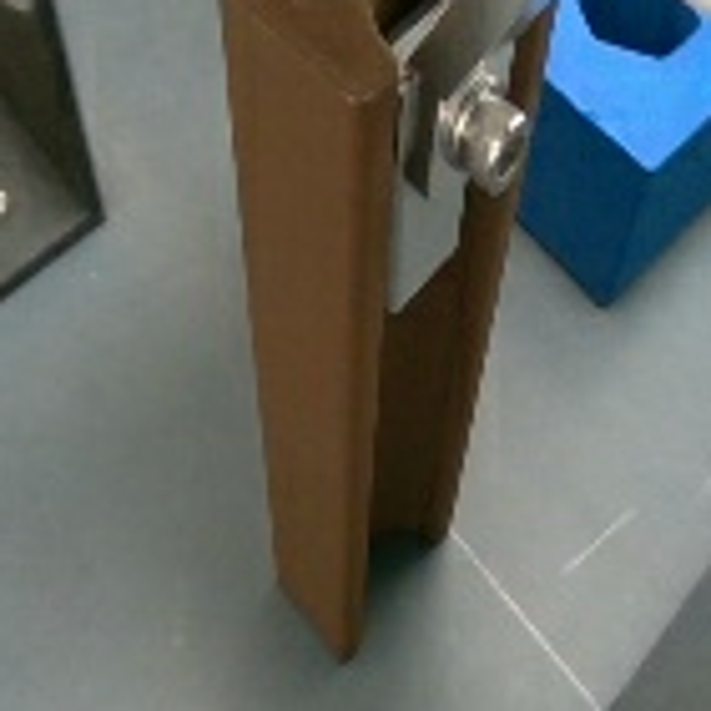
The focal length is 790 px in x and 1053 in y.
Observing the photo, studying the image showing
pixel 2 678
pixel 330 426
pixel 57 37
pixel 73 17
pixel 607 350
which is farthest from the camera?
pixel 73 17

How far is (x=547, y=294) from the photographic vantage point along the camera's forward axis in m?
0.280

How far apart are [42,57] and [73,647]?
13.7 centimetres

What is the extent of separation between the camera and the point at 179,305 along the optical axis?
274mm

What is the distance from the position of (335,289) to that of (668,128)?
15.5cm

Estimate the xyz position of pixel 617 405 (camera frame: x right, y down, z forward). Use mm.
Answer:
(85, 12, 260)

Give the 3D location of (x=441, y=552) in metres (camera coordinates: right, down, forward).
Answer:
(0.025, 0.044, 0.234)

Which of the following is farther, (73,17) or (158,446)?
(73,17)

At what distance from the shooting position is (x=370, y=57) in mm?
112

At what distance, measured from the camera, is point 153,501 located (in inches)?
9.41

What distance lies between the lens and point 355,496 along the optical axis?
0.175 metres

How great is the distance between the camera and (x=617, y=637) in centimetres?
22.4

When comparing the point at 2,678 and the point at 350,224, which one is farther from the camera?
the point at 2,678

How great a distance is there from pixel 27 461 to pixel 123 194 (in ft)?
0.297

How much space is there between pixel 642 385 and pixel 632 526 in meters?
0.041

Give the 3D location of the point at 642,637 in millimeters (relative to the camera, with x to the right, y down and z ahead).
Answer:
(81, 60, 224)

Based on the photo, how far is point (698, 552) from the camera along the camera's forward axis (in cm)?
23.7

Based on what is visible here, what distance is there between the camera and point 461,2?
116 millimetres

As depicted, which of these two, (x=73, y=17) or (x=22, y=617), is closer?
(x=22, y=617)

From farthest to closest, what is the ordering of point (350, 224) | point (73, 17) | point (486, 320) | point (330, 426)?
point (73, 17) → point (486, 320) → point (330, 426) → point (350, 224)

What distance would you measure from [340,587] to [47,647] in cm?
8.6

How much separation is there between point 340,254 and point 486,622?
12.5 cm

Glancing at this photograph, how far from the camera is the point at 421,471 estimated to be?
226mm
